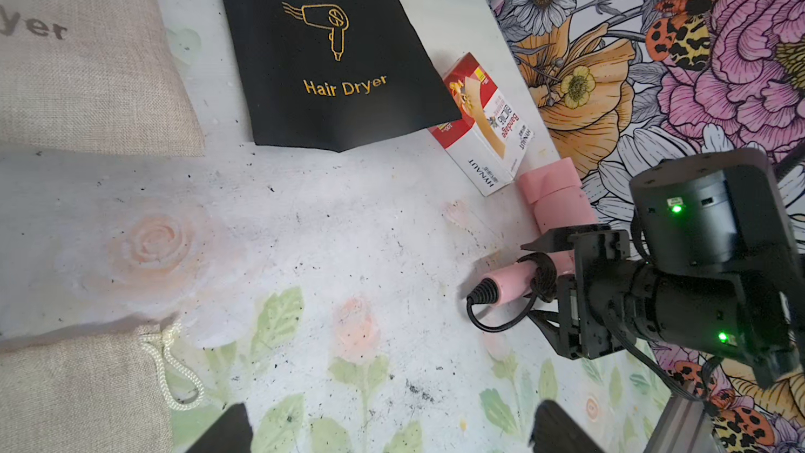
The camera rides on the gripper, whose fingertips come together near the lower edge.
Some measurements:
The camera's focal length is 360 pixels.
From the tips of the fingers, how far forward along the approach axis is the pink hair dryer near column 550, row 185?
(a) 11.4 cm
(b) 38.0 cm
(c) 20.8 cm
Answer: b
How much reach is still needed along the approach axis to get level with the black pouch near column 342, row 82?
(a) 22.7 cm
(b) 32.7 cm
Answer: b
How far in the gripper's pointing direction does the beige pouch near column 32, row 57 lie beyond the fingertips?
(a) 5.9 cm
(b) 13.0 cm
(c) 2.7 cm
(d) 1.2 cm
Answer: b
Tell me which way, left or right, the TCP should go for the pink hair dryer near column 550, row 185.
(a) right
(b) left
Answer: a
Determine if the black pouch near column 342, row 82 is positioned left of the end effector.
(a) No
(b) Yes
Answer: b
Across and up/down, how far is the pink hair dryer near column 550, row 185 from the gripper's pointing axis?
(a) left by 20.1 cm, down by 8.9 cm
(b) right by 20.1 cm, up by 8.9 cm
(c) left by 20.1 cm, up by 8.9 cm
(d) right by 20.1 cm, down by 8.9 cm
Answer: d
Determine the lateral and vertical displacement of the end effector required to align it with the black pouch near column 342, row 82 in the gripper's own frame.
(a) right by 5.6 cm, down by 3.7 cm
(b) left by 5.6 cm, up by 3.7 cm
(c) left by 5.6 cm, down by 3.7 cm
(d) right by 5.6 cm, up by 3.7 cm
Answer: b
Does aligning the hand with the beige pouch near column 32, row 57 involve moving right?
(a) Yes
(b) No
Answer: b
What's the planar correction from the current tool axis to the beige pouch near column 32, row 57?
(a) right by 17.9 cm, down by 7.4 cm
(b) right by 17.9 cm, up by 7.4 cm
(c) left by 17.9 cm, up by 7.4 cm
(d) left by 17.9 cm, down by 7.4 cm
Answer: c
